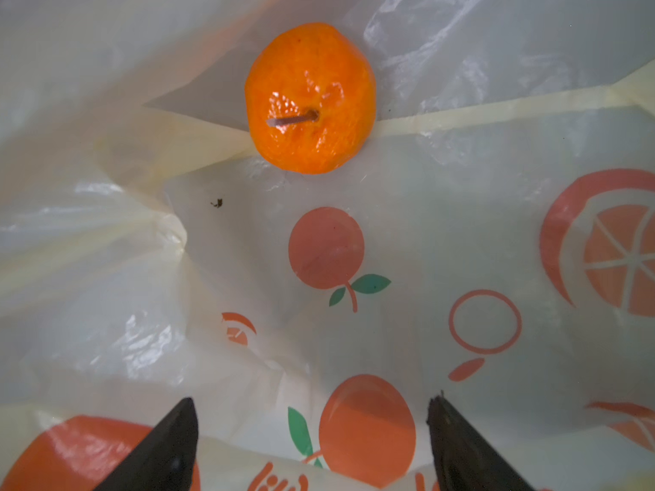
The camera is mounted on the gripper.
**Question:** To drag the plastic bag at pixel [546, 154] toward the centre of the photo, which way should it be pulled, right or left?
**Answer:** Left

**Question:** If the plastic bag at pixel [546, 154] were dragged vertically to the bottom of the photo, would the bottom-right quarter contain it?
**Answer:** Yes

